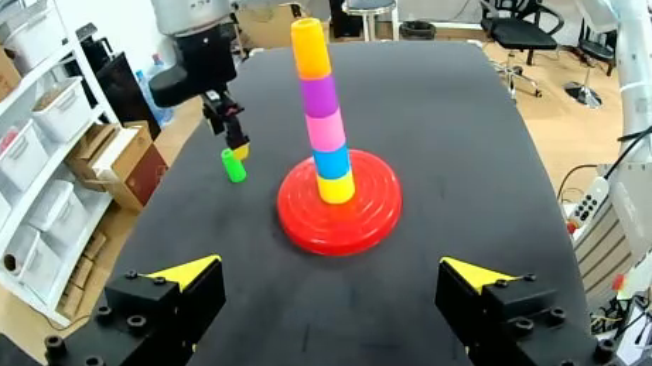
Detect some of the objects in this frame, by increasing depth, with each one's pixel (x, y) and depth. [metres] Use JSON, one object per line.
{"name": "colorful stacked cup", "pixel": [324, 125], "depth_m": 0.318}
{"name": "red round base", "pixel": [317, 226], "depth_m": 0.374}
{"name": "cardboard box", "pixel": [122, 161], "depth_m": 1.275}
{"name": "black trash can", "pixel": [417, 30], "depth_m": 2.277}

